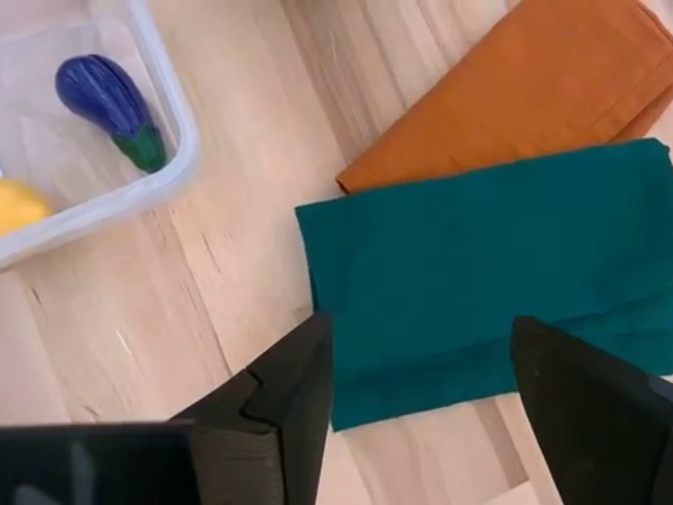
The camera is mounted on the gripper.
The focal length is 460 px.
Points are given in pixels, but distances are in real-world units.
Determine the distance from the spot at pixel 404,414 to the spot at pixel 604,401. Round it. 21 cm
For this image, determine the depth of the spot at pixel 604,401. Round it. 7 cm
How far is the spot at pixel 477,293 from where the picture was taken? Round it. 26 cm
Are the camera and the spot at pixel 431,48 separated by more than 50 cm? No
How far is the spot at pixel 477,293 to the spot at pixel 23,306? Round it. 26 cm
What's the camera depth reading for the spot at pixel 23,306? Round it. 28 cm
